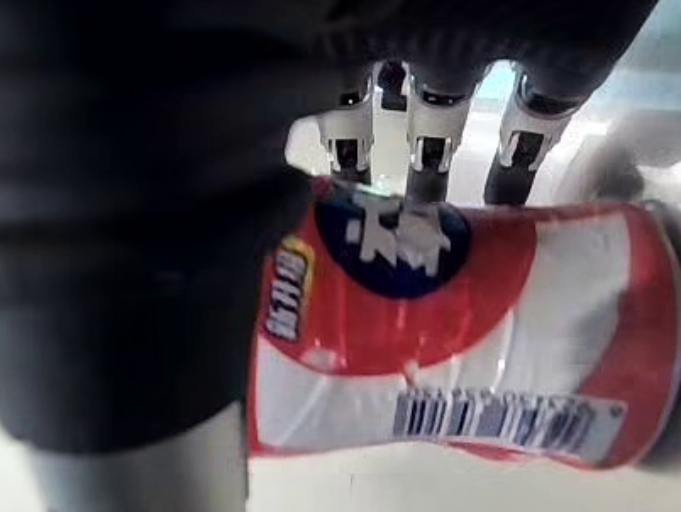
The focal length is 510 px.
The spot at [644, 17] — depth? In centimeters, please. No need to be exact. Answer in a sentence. The estimated depth of the spot at [644, 17] from the camera is 8 centimeters.
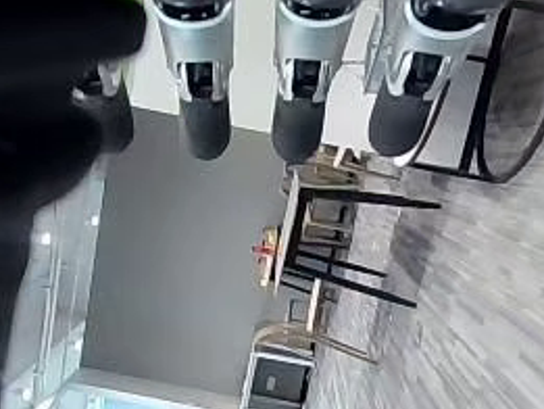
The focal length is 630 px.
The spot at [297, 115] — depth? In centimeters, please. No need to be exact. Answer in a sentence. The estimated depth of the spot at [297, 115] from the camera is 17 centimeters.
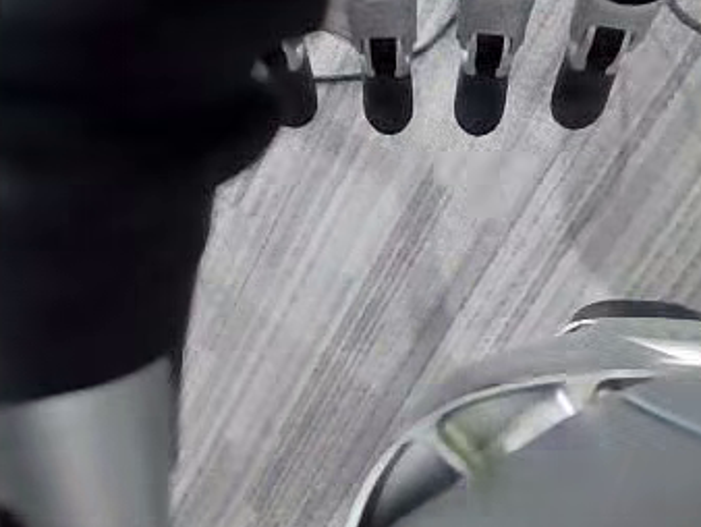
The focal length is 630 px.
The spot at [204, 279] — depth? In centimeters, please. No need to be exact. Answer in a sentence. The estimated depth of the spot at [204, 279] from the camera is 75 centimeters.
